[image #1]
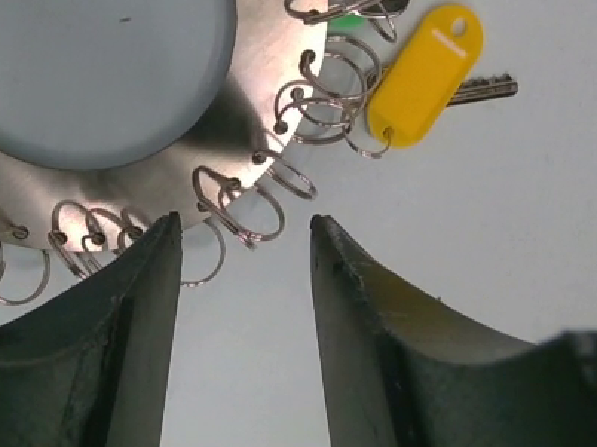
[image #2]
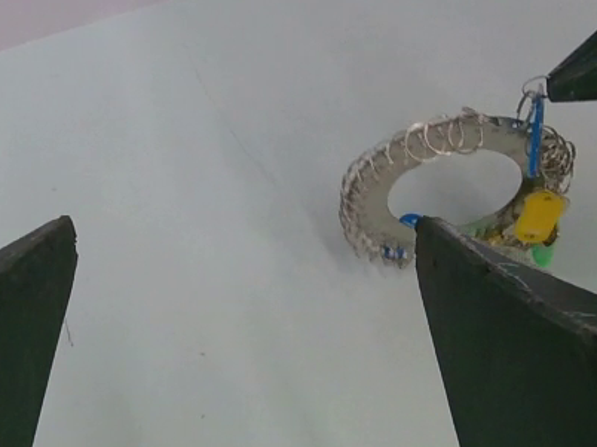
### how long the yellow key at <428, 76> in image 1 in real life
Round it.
0.05 m.

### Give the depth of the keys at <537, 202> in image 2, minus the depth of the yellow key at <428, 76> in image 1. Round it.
0.17 m.

